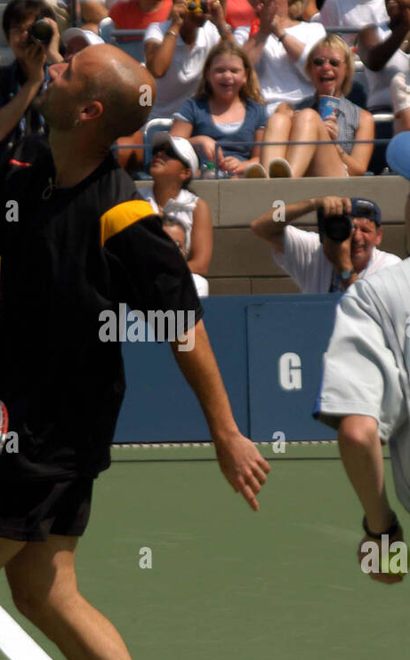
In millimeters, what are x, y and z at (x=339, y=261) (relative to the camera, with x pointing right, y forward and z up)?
(887, 12802, 455)

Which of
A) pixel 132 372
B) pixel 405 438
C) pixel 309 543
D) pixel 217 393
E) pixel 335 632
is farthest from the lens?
pixel 132 372

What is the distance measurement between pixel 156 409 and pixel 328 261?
156 cm

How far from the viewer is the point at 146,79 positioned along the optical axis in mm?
4984

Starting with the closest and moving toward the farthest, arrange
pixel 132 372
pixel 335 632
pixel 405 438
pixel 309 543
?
pixel 405 438, pixel 335 632, pixel 309 543, pixel 132 372

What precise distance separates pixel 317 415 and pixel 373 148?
34.3 feet

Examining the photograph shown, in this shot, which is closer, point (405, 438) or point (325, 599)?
point (405, 438)

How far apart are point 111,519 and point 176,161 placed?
351 centimetres

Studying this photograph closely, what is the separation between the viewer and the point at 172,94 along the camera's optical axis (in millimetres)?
14201

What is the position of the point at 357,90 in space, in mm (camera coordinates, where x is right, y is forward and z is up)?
(1151, 14706, 1815)

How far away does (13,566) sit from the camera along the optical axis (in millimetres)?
5100

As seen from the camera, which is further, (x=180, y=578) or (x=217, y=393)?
(x=180, y=578)

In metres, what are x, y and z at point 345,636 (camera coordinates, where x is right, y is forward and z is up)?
(0.53, 7.28, -1.16)

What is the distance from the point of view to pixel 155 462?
495 inches

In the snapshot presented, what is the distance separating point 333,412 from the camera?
12.9ft

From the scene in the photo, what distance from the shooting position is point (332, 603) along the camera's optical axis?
26.0 feet

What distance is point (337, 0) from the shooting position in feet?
50.0

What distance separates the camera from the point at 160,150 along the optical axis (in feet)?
42.8

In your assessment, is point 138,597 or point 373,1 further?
point 373,1

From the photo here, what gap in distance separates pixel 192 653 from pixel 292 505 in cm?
366

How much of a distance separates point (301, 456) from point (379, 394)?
8745 mm

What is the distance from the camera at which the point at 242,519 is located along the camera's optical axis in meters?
10.2

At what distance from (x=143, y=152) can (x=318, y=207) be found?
2.12 metres
